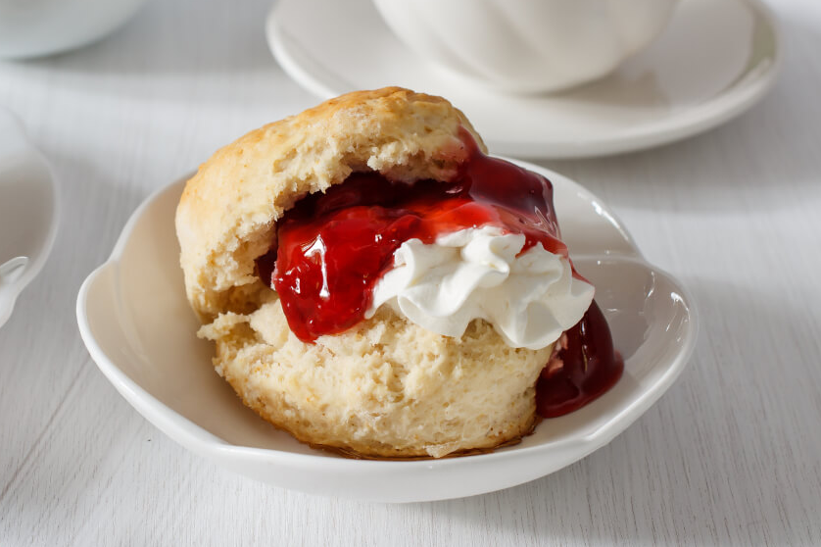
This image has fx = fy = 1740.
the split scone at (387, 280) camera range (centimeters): 34.4
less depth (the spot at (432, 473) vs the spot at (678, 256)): spot at (432, 473)
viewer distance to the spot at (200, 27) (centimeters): 57.1
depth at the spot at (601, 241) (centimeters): 39.7
